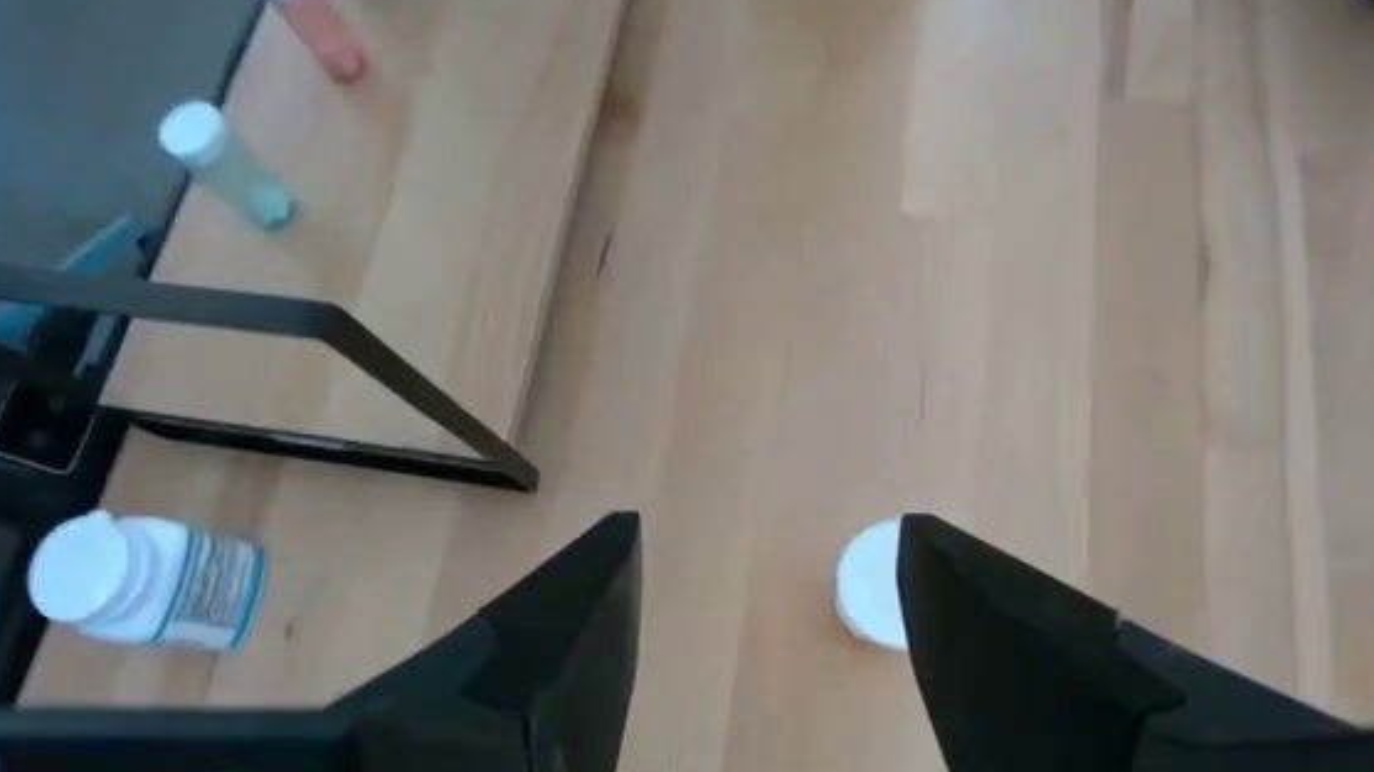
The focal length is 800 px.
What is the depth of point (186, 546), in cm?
32.2
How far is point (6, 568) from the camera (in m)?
0.382
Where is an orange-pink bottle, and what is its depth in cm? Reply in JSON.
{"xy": [316, 35], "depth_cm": 38.4}
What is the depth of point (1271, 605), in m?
0.322
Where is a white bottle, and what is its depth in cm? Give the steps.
Position in the image: (141, 578)
Edges: (138, 642), (154, 520)
Size in the image = sqrt((154 - 138)^2 + (642 - 520)^2) = 123 px
Actual size ≈ 4.8 cm
Depth = focal length * actual size / size in the image = 800 * 4.8 / 123 = 31.2 cm
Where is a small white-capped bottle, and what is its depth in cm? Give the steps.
Position in the image: (201, 141)
Edges: (173, 111), (284, 223)
Size in the image = sqrt((284 - 173)^2 + (223 - 111)^2) = 158 px
Actual size ≈ 6.6 cm
Depth = focal length * actual size / size in the image = 800 * 6.6 / 158 = 33.4 cm
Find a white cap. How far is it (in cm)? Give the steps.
Position in the image: (82, 556)
Edges: (31, 593), (128, 544)
Size in the image = sqrt((128 - 31)^2 + (593 - 544)^2) = 109 px
Actual size ≈ 3.8 cm
Depth = focal length * actual size / size in the image = 800 * 3.8 / 109 = 27.9 cm
